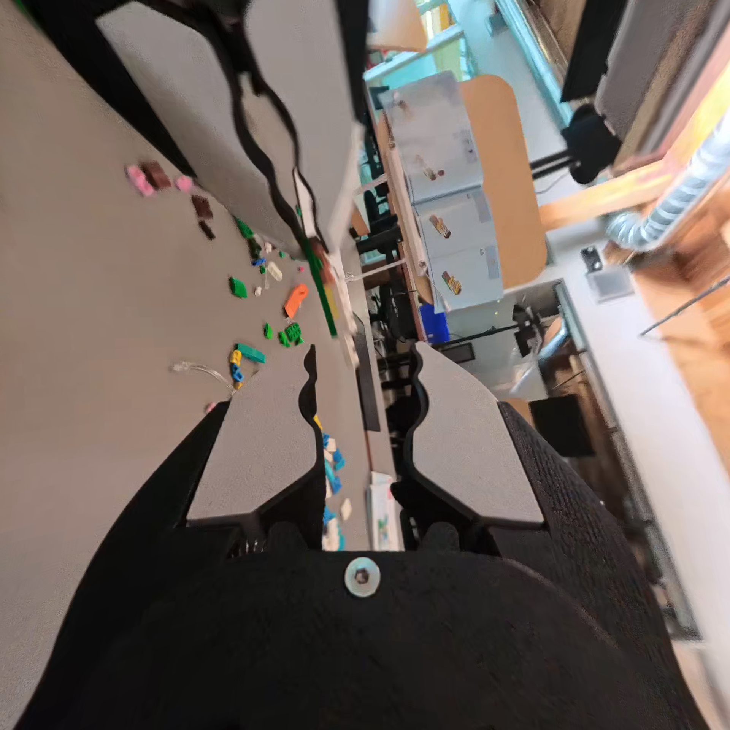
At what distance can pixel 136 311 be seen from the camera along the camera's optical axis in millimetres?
188

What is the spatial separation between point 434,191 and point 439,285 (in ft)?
0.490

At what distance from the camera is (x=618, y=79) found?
0.623 meters

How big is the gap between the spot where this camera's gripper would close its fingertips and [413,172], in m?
0.470

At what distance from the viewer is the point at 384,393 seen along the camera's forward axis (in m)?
3.710

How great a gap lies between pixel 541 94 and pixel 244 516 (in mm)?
5444

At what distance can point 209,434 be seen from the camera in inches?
3.12

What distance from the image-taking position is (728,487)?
286.5 centimetres

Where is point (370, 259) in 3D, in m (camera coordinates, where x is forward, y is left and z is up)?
(3.884, -0.070, 1.333)

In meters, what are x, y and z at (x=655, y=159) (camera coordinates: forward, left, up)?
(2.472, -2.346, 1.662)

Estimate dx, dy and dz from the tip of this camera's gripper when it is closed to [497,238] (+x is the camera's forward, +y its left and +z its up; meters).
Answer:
(0.381, -0.227, 0.206)

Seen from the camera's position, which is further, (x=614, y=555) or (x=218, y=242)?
(x=218, y=242)

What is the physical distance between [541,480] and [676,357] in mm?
4420

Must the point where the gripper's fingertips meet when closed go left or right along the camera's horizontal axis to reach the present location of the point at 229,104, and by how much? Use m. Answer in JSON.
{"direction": "left", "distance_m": 0.044}

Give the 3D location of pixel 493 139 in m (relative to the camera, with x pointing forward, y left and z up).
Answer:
(0.507, -0.212, 0.373)

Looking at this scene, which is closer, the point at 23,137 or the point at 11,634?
the point at 11,634

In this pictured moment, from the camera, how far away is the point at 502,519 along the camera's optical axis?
6.2 centimetres

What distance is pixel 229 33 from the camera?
94 mm

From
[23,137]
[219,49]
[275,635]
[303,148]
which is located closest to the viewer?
[275,635]

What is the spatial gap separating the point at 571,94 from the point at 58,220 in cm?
98.7

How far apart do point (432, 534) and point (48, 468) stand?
0.549ft

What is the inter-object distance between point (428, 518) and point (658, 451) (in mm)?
4306

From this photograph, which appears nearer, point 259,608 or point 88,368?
point 259,608

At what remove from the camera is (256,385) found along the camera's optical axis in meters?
0.097

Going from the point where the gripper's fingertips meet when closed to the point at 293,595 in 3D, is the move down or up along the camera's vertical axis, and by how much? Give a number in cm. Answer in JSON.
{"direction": "down", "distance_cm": 4.5}

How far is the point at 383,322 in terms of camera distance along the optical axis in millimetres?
3380

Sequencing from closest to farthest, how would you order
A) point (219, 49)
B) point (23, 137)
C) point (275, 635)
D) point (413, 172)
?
point (275, 635) < point (219, 49) < point (23, 137) < point (413, 172)
